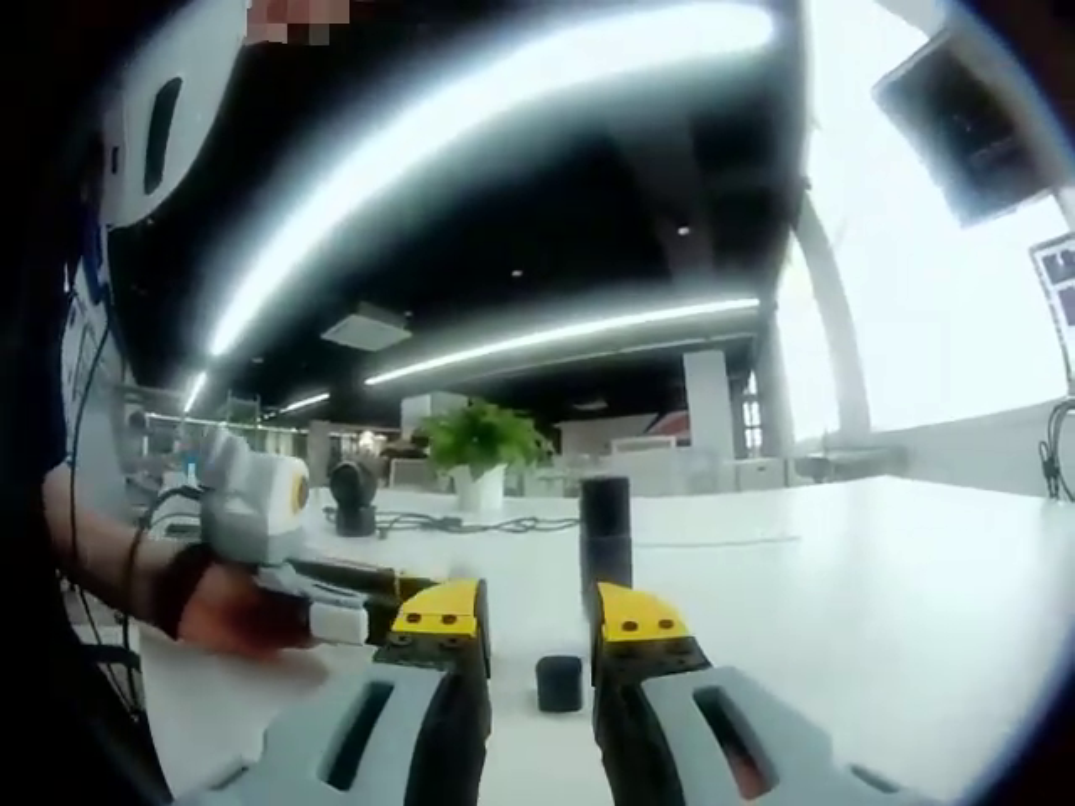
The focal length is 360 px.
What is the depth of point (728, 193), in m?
2.047
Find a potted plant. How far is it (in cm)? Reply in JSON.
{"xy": [482, 437], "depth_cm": 90.9}
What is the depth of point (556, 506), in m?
0.984
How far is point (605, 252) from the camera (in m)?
2.787
